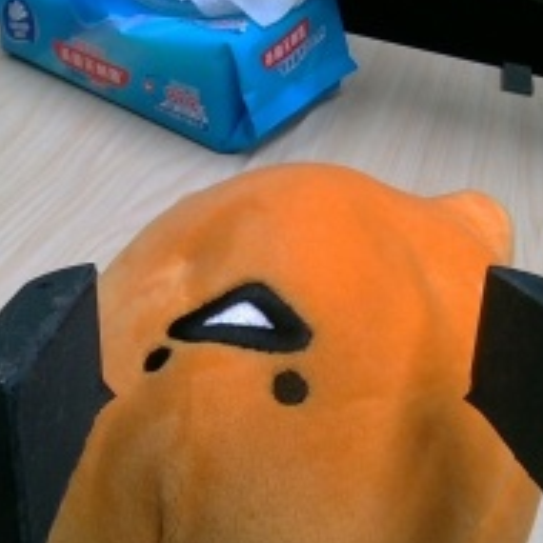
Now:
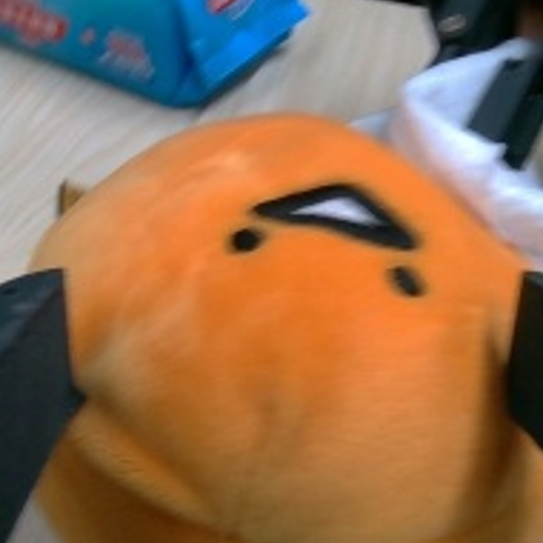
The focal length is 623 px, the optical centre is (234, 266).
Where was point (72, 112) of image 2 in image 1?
[132, 153]
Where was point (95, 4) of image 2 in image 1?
[159, 57]
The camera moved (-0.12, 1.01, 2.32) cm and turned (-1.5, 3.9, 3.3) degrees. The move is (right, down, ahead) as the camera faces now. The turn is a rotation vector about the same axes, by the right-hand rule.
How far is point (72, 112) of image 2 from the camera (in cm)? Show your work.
Match in image 1: (132, 153)
Lens distortion: small
Corrected for the turn = (132, 153) rotated by (1.5, -3.9, -3.3) degrees = (80, 142)
Parallax in y = 142 − 112 = 30 px
Pixels from centre = 142 − 266 = -124 px
Depth = (focal length × move down − pixels from centre × move ahead) ÷ parallax = (623 × 1.01 − (-124) × 2.32) ÷ 30 = (629.23 − (-287.68)) ÷ 30 = 916.91 ÷ 30 = 30.6 cm
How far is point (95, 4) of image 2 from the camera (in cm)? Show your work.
Match in image 1: (159, 57)
Lens distortion: small
Corrected for the turn = (159, 57) rotated by (1.5, -3.9, -3.3) degrees = (102, 42)
Parallax in y = 42 − 4 = 38 px
Pixels from centre = 42 − 266 = -224 px
Depth = (focal length × move down − pixels from centre × move ahead) ÷ parallax = (623 × 1.01 − (-224) × 2.32) ÷ 38 = (629.23 − (-519.68)) ÷ 38 = 1148.91 ÷ 38 = 30.2 cm
